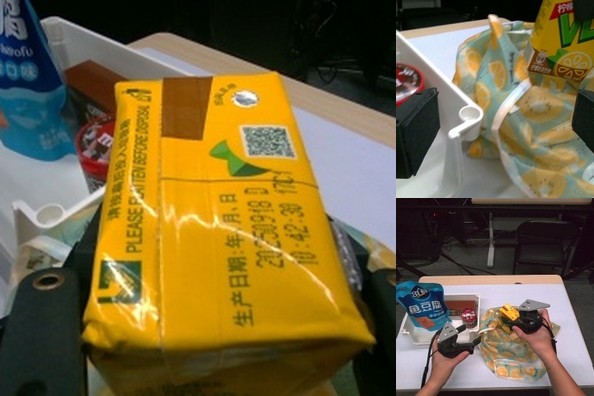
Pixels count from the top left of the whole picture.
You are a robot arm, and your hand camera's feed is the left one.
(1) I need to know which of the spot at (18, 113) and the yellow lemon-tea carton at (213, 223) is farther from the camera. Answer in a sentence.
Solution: In this photo, of the spot at (18, 113) and the yellow lemon-tea carton at (213, 223), the more distant one is the spot at (18, 113).
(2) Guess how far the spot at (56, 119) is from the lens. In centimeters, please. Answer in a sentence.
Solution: The spot at (56, 119) has a depth from the camera of 32.9 centimeters.
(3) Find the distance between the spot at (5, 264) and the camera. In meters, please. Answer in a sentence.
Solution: Looking through the camera, the spot at (5, 264) is about 0.273 meters away.
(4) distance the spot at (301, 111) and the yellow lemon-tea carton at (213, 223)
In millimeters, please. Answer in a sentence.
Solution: The distance separating the spot at (301, 111) and the yellow lemon-tea carton at (213, 223) is roughly 388 millimeters.
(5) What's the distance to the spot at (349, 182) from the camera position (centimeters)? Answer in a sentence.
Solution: The estimated depth of the spot at (349, 182) from the camera is 34.5 centimeters.
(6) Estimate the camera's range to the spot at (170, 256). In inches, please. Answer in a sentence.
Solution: In camera coordinates, the spot at (170, 256) has a depth of 2.7 inches.
